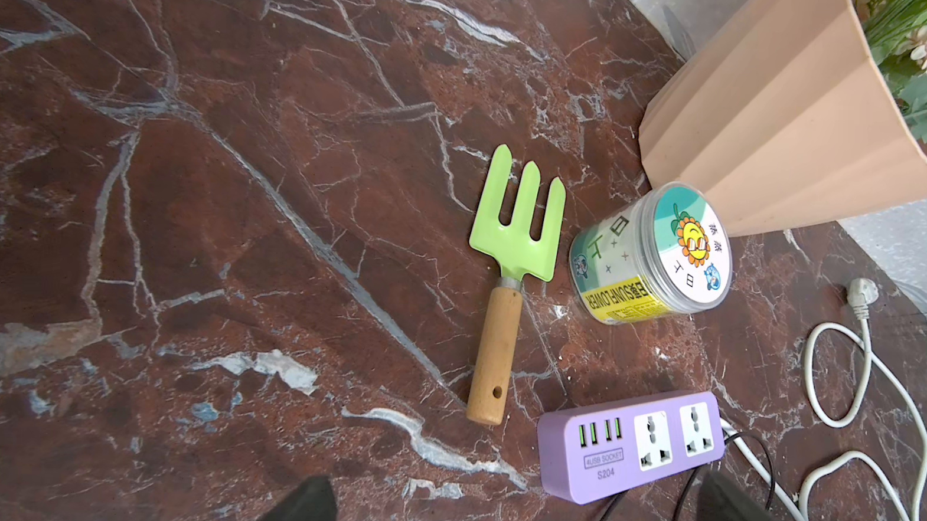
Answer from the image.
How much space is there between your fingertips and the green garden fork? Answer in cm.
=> 20.5 cm.
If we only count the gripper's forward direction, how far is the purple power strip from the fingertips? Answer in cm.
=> 12.5 cm.
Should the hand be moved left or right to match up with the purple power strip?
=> Right.
